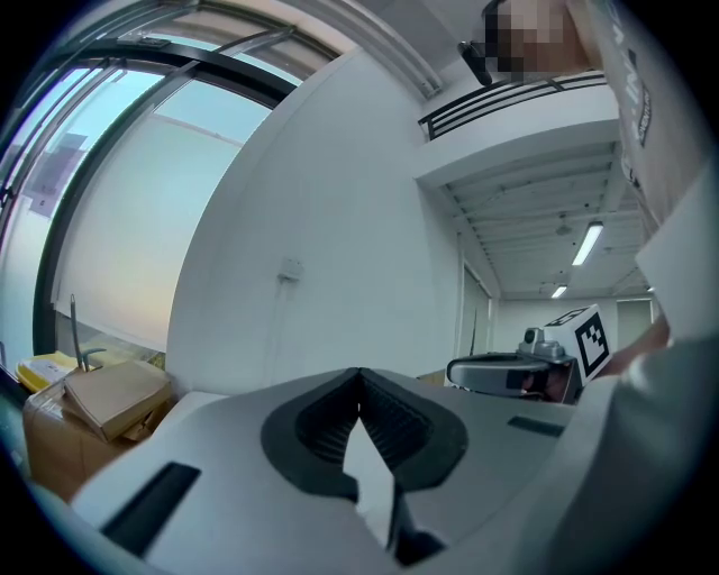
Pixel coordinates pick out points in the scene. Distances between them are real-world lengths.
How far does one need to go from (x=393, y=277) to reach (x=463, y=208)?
1691 millimetres

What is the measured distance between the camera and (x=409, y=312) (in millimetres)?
1151

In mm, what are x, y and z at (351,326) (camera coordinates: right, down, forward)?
(-46, 189, 815)

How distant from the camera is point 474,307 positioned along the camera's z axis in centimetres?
311.1

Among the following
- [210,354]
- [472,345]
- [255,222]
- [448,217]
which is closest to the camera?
[210,354]

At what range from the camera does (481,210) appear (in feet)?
5.978

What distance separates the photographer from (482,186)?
4.839 ft

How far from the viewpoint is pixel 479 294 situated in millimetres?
3408

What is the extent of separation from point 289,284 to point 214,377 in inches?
17.16

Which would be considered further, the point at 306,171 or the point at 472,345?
the point at 472,345

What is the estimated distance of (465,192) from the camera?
5.352 feet

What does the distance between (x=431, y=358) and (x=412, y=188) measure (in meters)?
1.503

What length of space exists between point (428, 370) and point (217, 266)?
5.173 ft

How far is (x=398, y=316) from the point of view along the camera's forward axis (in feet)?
3.483

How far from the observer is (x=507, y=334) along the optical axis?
3951mm

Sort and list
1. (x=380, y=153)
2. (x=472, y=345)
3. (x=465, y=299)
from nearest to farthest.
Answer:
1. (x=380, y=153)
2. (x=465, y=299)
3. (x=472, y=345)

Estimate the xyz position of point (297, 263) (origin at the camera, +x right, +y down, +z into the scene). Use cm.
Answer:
(-24.8, -9.6, 63.8)

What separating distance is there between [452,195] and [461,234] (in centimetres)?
58.2

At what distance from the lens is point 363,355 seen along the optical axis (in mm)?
857

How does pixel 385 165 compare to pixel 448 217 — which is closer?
pixel 385 165

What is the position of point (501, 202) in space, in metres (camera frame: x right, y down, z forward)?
(1.713, -1.034, 1.575)

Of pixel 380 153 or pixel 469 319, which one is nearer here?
pixel 380 153

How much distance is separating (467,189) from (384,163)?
117.0cm
